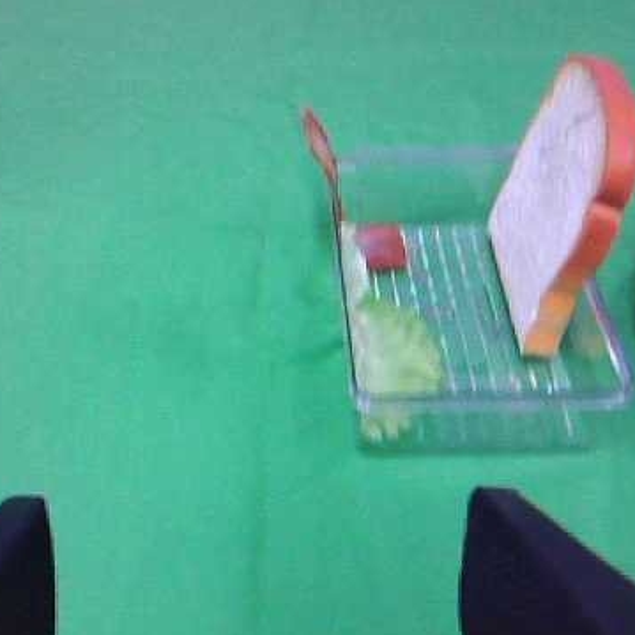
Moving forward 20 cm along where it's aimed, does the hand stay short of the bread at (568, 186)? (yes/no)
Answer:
Yes.
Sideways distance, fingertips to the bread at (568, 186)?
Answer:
Right 16.4 cm.
